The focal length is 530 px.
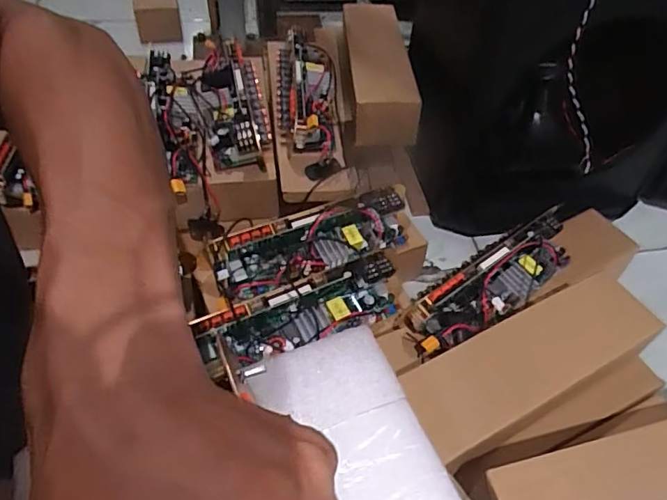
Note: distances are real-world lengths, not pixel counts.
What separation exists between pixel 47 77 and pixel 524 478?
43.3 cm

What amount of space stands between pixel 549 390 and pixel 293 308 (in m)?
0.28

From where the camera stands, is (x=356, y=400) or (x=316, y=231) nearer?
(x=356, y=400)

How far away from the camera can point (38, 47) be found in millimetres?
263

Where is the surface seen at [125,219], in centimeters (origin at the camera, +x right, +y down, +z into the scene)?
(-8.6, -1.3, 22.4)

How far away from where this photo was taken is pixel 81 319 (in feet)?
0.61

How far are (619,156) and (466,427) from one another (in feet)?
1.74

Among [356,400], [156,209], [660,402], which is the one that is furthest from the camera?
[660,402]

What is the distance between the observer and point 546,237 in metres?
0.69

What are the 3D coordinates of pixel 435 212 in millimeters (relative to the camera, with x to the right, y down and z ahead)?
(167, -61, 861)

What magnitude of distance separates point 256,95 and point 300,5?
2.052 ft

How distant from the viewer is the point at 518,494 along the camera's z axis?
1.388 feet

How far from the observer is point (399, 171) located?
2.860ft

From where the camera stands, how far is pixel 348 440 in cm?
30.5

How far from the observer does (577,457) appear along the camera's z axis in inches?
17.55

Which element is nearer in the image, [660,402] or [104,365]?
[104,365]

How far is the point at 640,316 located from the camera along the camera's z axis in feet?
1.81

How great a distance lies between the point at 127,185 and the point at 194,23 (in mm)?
1138

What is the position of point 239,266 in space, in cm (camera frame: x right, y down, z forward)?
(-11.6, 2.0, 66.4)

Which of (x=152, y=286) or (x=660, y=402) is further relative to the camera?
(x=660, y=402)

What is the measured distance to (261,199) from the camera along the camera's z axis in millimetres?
708

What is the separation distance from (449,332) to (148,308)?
45.4cm

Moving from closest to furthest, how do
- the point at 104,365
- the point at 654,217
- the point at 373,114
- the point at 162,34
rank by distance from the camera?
1. the point at 104,365
2. the point at 373,114
3. the point at 654,217
4. the point at 162,34
